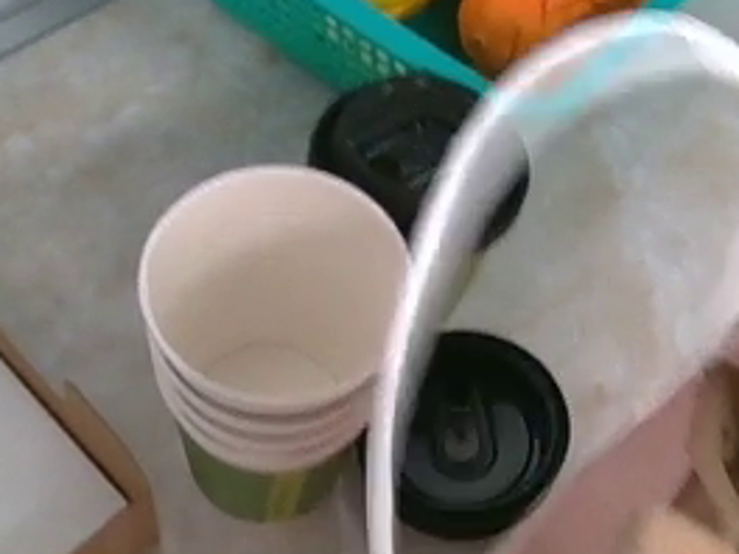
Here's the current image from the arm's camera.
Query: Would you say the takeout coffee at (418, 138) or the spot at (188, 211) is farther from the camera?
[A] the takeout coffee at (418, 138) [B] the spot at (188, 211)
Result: [A] the takeout coffee at (418, 138)
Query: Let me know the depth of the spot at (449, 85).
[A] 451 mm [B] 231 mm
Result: [A] 451 mm
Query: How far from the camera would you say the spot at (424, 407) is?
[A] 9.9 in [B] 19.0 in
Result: [B] 19.0 in
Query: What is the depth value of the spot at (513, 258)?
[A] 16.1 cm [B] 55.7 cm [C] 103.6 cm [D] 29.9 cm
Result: [B] 55.7 cm
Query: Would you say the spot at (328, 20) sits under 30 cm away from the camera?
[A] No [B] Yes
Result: [A] No
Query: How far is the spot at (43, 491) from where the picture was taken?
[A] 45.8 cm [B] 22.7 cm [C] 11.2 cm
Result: [A] 45.8 cm
